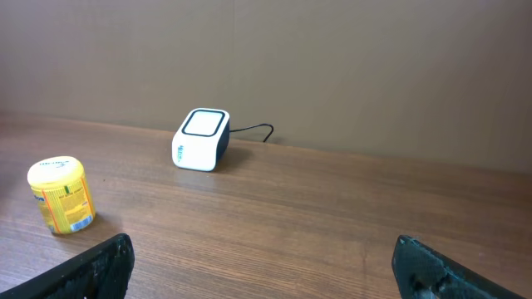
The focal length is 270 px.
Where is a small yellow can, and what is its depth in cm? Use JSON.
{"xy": [56, 174], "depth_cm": 32.8}
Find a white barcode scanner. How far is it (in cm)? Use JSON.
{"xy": [200, 141], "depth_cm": 50.6}
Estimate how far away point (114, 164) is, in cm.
53.3
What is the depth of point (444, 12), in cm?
49.0
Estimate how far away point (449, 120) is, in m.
0.564
